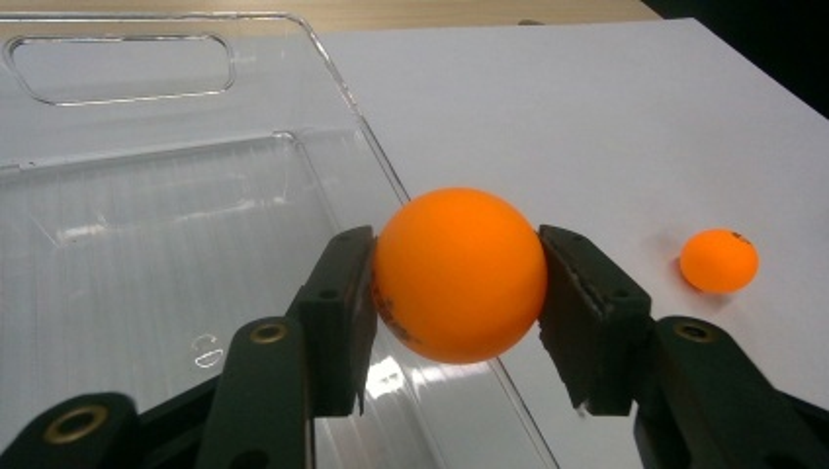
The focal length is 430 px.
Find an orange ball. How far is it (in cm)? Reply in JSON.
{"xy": [458, 288], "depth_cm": 7.2}
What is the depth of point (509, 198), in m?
0.28
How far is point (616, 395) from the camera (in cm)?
6.9
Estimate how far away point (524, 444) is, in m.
0.19
